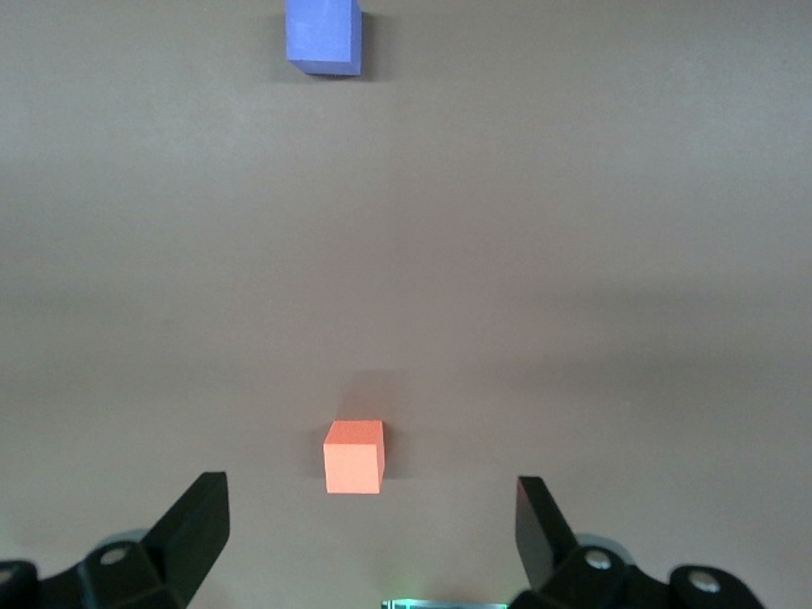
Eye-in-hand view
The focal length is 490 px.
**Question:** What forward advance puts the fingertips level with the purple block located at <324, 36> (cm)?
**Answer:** 31.1 centimeters

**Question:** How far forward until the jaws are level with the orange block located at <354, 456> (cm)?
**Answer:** 37.5 centimeters

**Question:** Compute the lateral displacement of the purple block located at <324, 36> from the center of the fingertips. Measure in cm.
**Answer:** 6.3 centimeters left

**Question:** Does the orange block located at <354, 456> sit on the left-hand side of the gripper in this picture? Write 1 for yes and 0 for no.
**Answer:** 1

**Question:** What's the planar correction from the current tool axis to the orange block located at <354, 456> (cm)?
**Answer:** 4.7 centimeters left; 15.3 centimeters down

